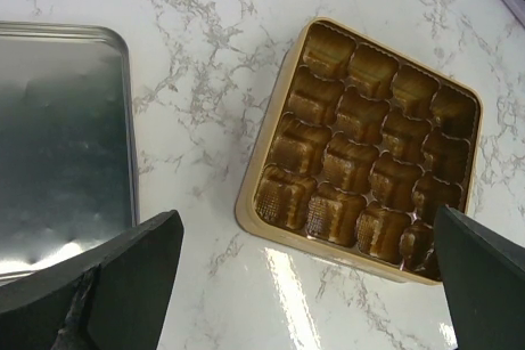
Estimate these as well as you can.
Q: Looking at the image, how far left or right of the fingertips is the gold tray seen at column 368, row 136? In centimetres, please.
A: Right: 5.2 cm
Q: remaining TCP advance to the gold tray? In centimetres, please.
A: 18.3 cm
